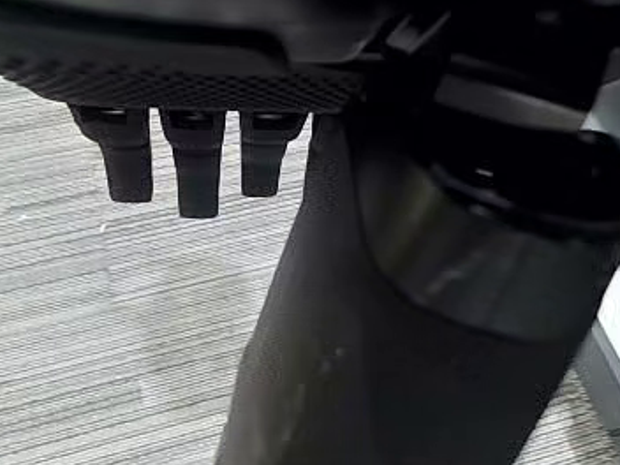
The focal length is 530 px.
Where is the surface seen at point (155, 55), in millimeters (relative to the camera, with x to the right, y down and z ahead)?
(-19, -21, 63)

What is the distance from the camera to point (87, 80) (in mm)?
71

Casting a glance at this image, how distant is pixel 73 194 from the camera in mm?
608

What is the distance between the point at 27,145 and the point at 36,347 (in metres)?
0.25

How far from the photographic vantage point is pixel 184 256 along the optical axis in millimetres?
598

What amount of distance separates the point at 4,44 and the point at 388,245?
0.05 m

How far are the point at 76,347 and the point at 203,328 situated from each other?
133 mm

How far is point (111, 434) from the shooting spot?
0.52 m

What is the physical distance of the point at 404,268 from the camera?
0.184 feet

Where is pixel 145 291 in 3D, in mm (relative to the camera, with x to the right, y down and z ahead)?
(-181, 65, 576)

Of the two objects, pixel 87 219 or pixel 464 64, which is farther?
pixel 87 219

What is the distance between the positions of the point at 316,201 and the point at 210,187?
11.6cm

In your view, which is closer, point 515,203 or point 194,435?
point 515,203

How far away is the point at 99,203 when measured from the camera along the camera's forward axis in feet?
1.99

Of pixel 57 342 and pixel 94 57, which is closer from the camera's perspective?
pixel 94 57

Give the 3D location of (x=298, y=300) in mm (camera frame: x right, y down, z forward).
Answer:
(-2, 8, 64)

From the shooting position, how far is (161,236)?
0.60m

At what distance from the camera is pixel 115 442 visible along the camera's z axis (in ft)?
1.71

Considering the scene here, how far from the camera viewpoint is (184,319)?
571 mm

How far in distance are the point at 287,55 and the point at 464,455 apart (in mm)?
50

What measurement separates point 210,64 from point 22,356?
1.869ft

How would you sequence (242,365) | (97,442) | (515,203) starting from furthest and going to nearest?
(97,442), (242,365), (515,203)

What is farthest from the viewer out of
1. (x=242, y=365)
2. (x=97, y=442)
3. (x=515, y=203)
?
(x=97, y=442)
